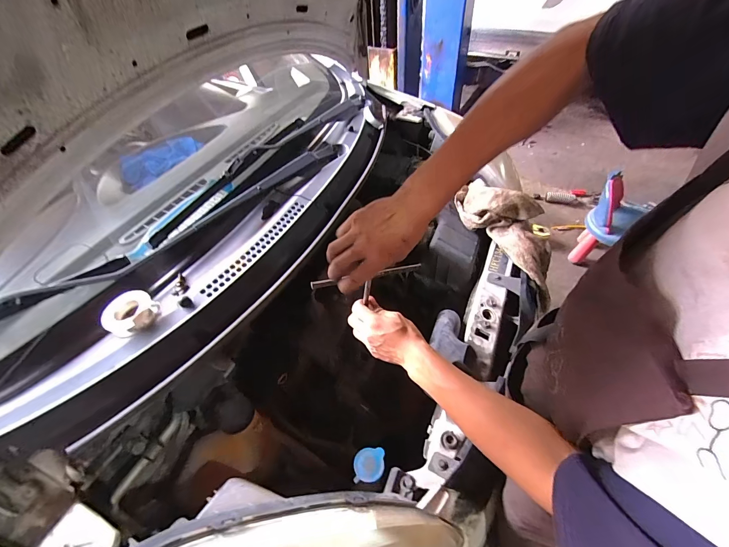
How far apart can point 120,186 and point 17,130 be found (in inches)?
18.73

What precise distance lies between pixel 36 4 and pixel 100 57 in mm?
70

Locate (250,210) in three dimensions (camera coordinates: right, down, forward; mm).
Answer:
(-224, -124, 615)

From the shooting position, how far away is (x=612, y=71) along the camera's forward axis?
291mm

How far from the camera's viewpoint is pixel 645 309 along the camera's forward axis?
0.240 metres

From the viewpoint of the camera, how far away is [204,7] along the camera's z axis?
1.525 feet

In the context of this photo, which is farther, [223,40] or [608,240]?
[608,240]

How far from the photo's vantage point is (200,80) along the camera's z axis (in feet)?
1.752

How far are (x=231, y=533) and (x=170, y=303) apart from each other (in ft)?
1.044

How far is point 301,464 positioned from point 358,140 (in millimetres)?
735

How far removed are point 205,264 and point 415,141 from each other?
733 millimetres

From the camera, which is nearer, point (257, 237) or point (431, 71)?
point (257, 237)

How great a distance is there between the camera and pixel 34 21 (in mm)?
300

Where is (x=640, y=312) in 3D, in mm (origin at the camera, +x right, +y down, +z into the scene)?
(213, 30, 243)

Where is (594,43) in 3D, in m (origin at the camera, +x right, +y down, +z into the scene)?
(0.216, -0.217, 0.296)

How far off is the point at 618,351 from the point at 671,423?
66 millimetres

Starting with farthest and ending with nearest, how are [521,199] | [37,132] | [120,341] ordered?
[521,199] → [120,341] → [37,132]

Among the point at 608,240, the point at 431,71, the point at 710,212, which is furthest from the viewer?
the point at 431,71

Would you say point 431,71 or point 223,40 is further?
point 431,71

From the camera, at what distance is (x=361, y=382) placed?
660mm

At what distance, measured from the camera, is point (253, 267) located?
1.760 ft

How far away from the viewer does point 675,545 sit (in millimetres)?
185

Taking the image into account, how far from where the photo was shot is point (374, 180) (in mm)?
890
